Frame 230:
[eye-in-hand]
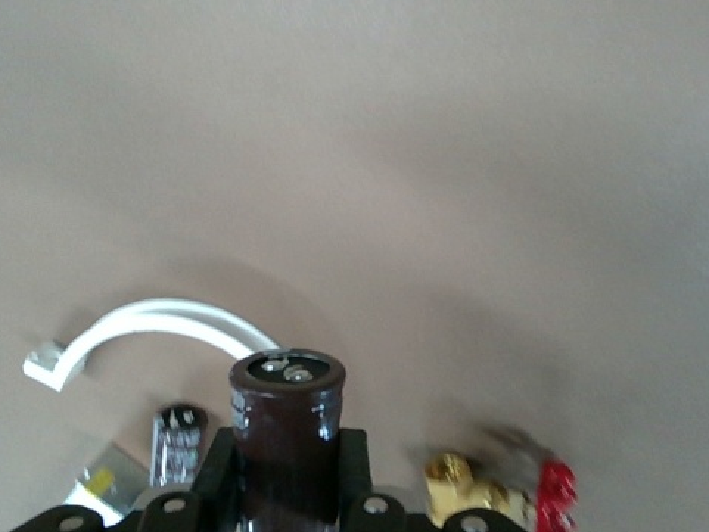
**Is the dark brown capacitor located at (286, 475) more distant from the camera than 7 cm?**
Yes

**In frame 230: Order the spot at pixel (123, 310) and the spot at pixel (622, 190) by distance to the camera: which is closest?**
The spot at pixel (622, 190)

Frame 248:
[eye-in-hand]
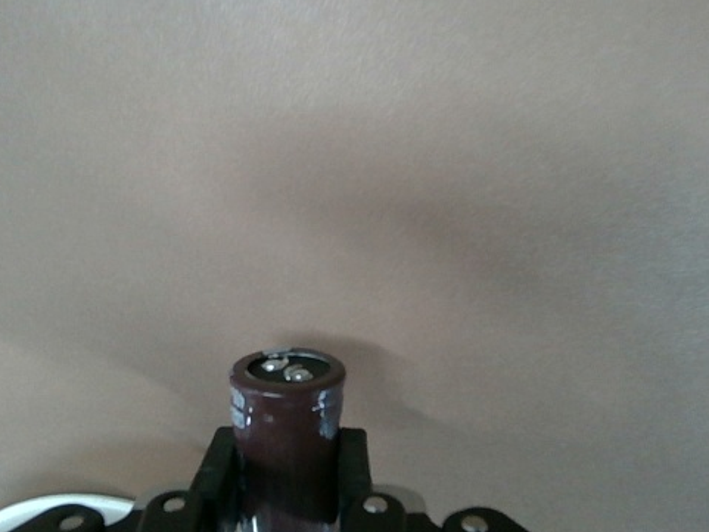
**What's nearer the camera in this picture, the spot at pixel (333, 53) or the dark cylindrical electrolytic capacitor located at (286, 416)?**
The dark cylindrical electrolytic capacitor located at (286, 416)

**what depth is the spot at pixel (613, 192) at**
About 16.2 cm

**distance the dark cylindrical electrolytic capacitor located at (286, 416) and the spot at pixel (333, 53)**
About 9.8 cm

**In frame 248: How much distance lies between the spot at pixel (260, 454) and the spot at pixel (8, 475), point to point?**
About 13.6 cm

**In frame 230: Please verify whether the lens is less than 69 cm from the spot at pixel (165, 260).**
Yes

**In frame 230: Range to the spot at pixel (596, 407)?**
About 29.6 cm

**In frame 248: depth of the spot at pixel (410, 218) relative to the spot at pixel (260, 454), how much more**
About 3.4 cm

